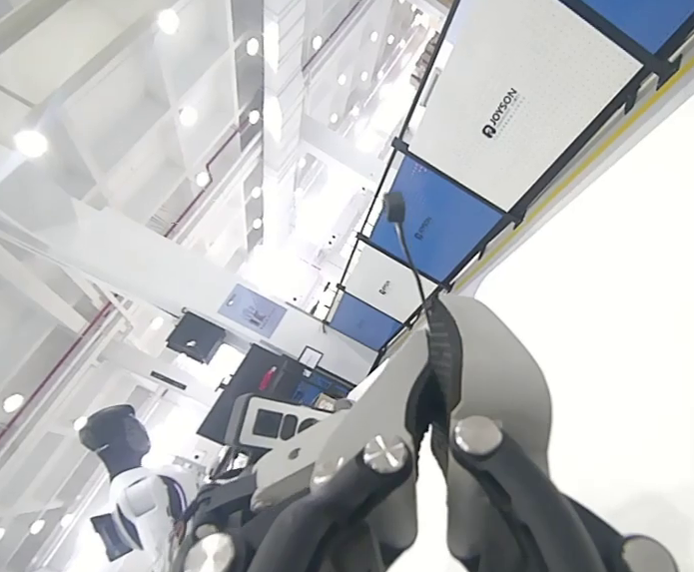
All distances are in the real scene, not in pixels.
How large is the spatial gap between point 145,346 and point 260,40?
11.572 ft

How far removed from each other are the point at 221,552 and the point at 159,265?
14.122ft

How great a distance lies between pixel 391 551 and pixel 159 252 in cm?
433.9

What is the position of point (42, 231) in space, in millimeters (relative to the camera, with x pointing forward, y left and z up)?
(4047, 2129, 360)

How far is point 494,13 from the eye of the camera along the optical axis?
181.1cm

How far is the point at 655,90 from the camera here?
168.9cm

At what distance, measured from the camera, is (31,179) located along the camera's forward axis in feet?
12.650

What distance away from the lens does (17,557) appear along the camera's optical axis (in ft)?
18.215

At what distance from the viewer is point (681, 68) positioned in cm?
155.8

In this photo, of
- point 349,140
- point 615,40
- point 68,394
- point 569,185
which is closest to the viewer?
point 615,40

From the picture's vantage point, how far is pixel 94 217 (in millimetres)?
4186

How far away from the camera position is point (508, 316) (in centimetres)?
54.3

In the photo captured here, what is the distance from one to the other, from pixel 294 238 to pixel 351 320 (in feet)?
7.096

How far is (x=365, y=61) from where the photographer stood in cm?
610.2

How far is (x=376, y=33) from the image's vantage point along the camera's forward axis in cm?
609.7

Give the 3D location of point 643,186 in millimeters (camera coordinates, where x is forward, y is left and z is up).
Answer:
(377, -282, 97)

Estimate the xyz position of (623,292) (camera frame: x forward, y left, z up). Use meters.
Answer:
(0.322, -0.226, -0.005)

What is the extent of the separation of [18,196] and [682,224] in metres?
4.289

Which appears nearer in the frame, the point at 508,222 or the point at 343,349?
the point at 508,222

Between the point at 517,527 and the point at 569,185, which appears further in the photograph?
the point at 569,185

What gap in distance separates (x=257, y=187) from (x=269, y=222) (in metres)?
0.448

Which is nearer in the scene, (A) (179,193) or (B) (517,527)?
(B) (517,527)

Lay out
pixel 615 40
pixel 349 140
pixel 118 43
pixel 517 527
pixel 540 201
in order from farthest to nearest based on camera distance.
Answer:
1. pixel 349 140
2. pixel 118 43
3. pixel 540 201
4. pixel 615 40
5. pixel 517 527
